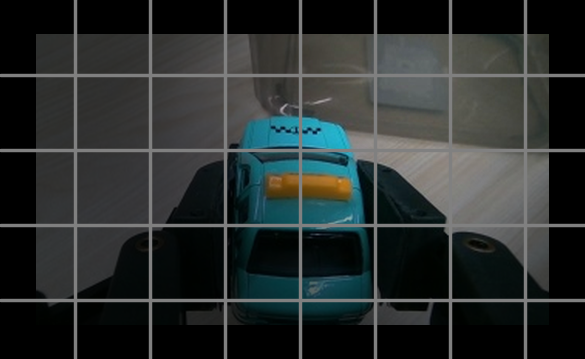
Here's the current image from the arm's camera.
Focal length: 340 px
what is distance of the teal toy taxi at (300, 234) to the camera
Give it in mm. 80
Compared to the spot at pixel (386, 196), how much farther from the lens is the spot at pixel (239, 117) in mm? 124
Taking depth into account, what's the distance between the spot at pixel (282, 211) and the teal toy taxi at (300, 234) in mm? 7
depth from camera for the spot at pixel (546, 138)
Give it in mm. 223
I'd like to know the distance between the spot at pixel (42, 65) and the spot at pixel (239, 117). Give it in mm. 144
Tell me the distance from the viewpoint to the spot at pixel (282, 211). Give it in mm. 81
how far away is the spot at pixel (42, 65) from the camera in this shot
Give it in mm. 214
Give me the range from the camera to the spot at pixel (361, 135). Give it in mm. 212
